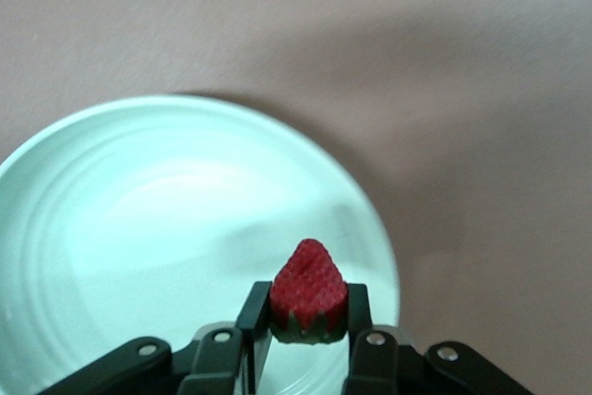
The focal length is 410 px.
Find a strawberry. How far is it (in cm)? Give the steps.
Pixel: (308, 291)
Edge pixels: (308, 239), (308, 342)
Size in the image = 342 - 239 = 103 px
Physical size ~ 3.6 cm
Depth = focal length * physical size / size in the image = 410 * 3.6 / 103 = 14.3 cm
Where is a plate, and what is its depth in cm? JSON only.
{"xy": [141, 214], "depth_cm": 20.0}
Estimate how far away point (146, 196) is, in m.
0.20
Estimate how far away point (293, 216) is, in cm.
20.3
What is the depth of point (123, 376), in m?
0.10
